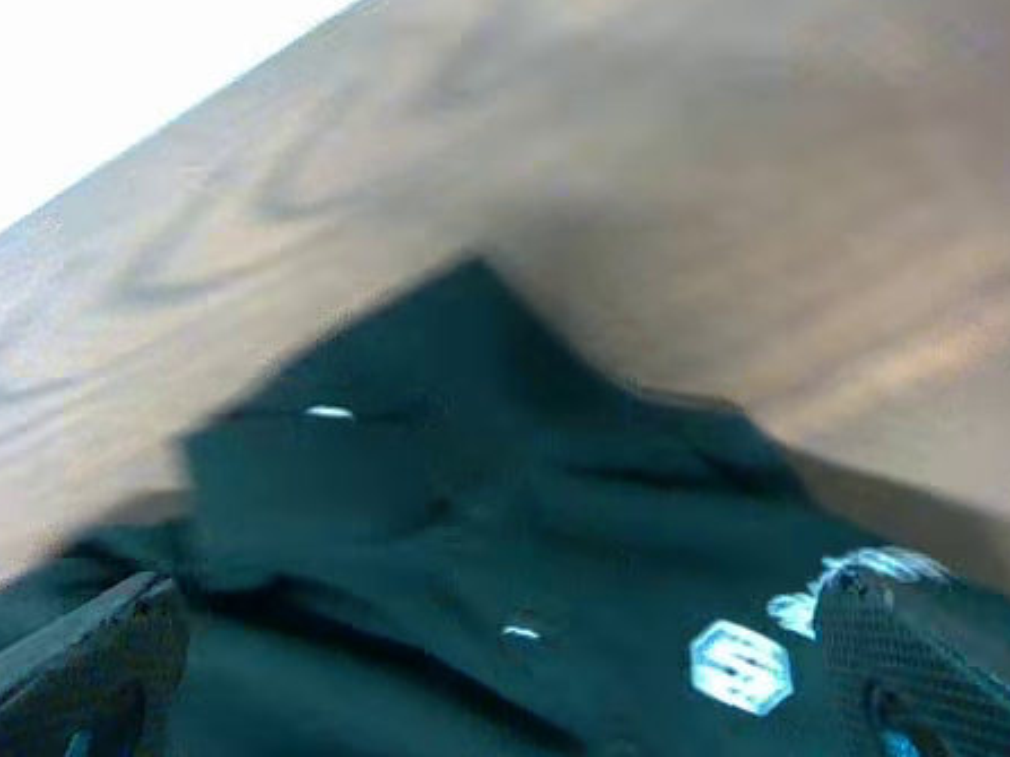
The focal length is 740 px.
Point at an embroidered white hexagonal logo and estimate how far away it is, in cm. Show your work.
Position in the image: (739, 670)
Edge pixels: (724, 701), (759, 632)
Span in pixels = √((759 - 724)² + (701 - 632)²) = 77 px
Physical span ≈ 2.3 cm
Distance = focal length × physical span / span in pixels = 740 × 2.3 / 77 = 22.1 cm
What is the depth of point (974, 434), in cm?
26.5
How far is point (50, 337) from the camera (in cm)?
40.4
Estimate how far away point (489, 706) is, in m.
0.253
